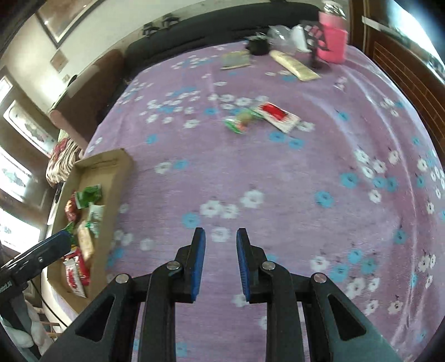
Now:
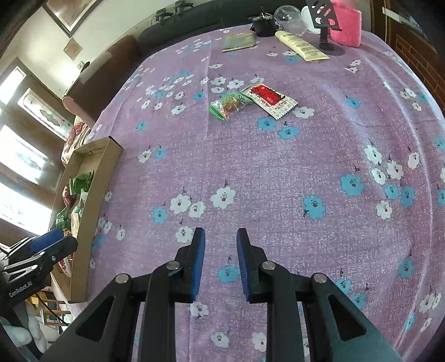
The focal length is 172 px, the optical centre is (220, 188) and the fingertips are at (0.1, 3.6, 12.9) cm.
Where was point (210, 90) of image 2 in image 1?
[220, 107]
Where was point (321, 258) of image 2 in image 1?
[336, 236]
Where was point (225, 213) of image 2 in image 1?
[257, 212]
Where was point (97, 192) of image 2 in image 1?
[112, 204]
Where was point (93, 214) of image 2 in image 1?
[109, 227]
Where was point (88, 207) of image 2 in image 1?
[106, 220]
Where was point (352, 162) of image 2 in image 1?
[347, 163]
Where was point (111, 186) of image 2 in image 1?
[125, 199]
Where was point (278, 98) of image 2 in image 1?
[283, 114]
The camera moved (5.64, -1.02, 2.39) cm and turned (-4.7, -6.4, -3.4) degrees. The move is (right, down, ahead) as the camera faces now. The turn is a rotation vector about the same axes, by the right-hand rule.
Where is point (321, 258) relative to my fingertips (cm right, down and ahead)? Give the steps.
Same point in image 1: (336, 236)
Lens distortion: too large to triangulate
Depth by eye ~ 11.8 cm
Right of the camera ~ 8.5 cm
Down from the camera ~ 5.9 cm
From the fingertips = (right, down, depth) - fingertips = (8.5, 5.9, 11.8) - (0.1, 3.6, 12.9) = (8.4, 2.3, -1.1) cm
Between the fingers? no
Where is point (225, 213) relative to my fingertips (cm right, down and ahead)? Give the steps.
Same point in image 1: (257, 212)
Lens distortion: small
With the camera's turn undone = (257, 212) rotated by (4.7, 6.4, 3.4) degrees = (276, 201)
Shift in x = 276 - 225 = 51 px
Pixels from centre = 276 - 220 = 56 px
Depth = (focal length * move right - pixels from centre * move ahead) / shift = (172 * 5.64 - 56 * 2.39) / 51 = (970.08 - 133.84) / 51 = 836.24 / 51 = 16.4 cm
Right of the camera = (x - centre x) * depth / focal length = (225 - 220) * 16.4 / 172 = 0.5 cm
Down from the camera = (y - centre y) * depth / focal length = (213 - 188) * 16.4 / 172 = 2.4 cm
From the fingertips = (right, down, depth) - fingertips = (0.5, 2.4, 16.4) - (0.1, 3.6, 12.9) = (0.4, -1.2, 3.5) cm
Between the fingers? no
